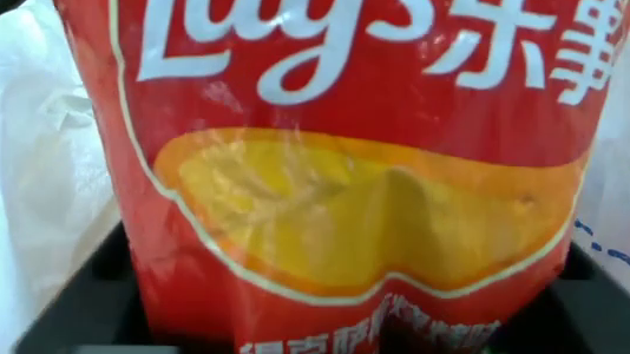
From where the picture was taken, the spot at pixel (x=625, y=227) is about 0.132m away.
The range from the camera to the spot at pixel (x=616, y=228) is 0.132m.
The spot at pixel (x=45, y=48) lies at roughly 0.151m from the camera.
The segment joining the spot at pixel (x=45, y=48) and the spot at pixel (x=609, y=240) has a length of 0.222m.
